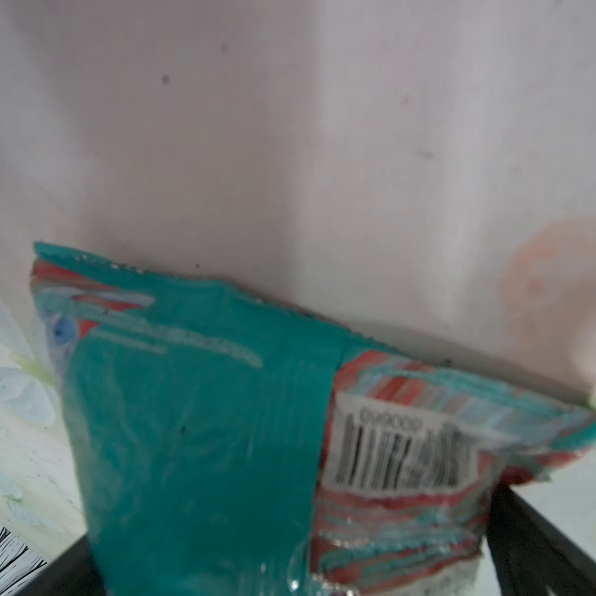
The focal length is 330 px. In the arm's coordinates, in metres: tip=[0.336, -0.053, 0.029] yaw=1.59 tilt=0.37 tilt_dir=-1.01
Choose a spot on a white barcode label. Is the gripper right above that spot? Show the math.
White barcode label: pixel (403, 453)
Spot straight below the gripper: (334, 450)
Offset right in the picture ≈ 0.019 m
Offset up in the picture ≈ 0.036 m
Picture right, in the arm's axes = (cos(yaw), sin(yaw)) = (cos(1.59), sin(1.59)) = (-0.019, 1.000)
Picture up, in the arm's axes = (-sin(yaw), cos(yaw)) = (-1.000, -0.019)
Move = offset right * picture right + offset up * picture up = 0.019 * (-0.019, 1.000) + 0.036 * (-1.000, -0.019) = (-0.036, 0.018) m
New position = tip + move = (0.336, -0.053) + (-0.036, 0.018) = (0.300, -0.035) m
Length of the move = sqrt((-0.036)^2 + 0.018^2) = 0.040 m
Lined up (within 0.02 m)? 0.040 >= 0.02, so no
